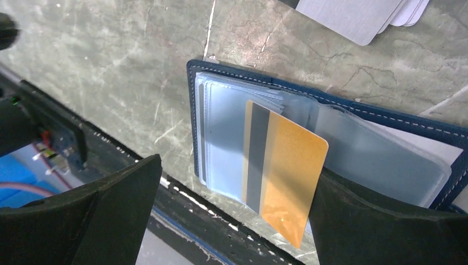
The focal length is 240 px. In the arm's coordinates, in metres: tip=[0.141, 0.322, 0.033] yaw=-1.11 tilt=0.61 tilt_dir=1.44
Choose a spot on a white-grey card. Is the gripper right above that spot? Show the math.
White-grey card: pixel (355, 17)
Where the gripper would land: (238, 152)
Offset right in the image ≈ 0.052 m
Offset up in the image ≈ 0.082 m
Image right, in the arm's axes = (cos(yaw), sin(yaw)) = (cos(-1.11), sin(-1.11)) = (0.445, -0.896)
Image up, in the arm's axes = (-sin(yaw), cos(yaw)) = (0.896, 0.445)
Move = offset right * image right + offset up * image up = 0.052 * (0.445, -0.896) + 0.082 * (0.896, 0.445) = (0.097, -0.010) m
New position = tip + move = (0.141, 0.322) + (0.097, -0.010) = (0.238, 0.312) m
Distance to move = sqrt(0.097^2 + (-0.010)^2) = 0.098 m
Lined up (within 0.02 m)? 0.098 >= 0.02, so no
